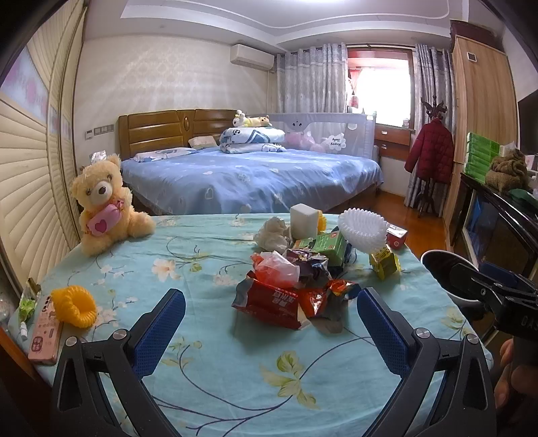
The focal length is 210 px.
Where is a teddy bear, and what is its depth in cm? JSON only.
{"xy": [109, 219], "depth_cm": 35.8}
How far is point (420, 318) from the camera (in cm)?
22.9
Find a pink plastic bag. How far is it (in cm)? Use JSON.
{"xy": [273, 270], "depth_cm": 23.9}
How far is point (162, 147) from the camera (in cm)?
191.4
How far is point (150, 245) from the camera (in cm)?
40.5
